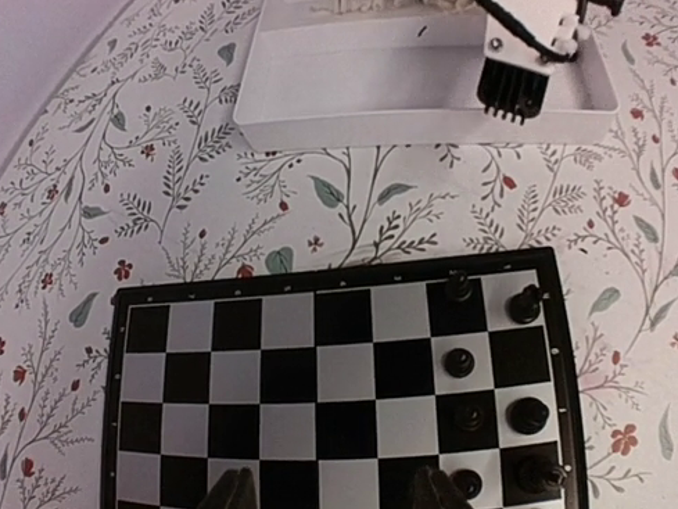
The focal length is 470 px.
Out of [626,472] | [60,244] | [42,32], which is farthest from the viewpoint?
[42,32]

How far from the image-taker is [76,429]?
0.282 m

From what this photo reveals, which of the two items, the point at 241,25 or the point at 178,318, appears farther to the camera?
the point at 241,25

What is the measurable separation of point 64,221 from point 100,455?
20.0cm

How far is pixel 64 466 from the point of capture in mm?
272

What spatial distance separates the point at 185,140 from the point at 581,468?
359 millimetres

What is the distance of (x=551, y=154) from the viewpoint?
0.978 feet

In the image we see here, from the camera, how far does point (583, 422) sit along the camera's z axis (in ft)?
0.754

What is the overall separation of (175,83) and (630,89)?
1.278ft

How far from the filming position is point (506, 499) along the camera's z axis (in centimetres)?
20.8

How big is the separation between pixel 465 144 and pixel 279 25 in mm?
199

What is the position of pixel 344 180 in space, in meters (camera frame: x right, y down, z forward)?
(0.004, -0.050, 0.319)

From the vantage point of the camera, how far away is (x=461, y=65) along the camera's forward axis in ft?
1.105

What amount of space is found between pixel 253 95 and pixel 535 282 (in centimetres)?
24.1

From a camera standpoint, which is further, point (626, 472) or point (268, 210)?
point (268, 210)

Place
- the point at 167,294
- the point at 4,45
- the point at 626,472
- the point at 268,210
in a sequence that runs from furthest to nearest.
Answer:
the point at 4,45
the point at 268,210
the point at 167,294
the point at 626,472

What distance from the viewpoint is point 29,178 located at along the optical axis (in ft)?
1.286

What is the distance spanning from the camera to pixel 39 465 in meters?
0.276

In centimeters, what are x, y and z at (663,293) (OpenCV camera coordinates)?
(20.2, 2.4, 24.7)

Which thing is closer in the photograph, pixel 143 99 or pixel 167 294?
pixel 167 294

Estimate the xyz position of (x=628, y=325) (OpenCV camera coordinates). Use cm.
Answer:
(17.3, 4.2, 24.5)

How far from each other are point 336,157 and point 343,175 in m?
0.016

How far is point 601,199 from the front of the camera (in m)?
0.279
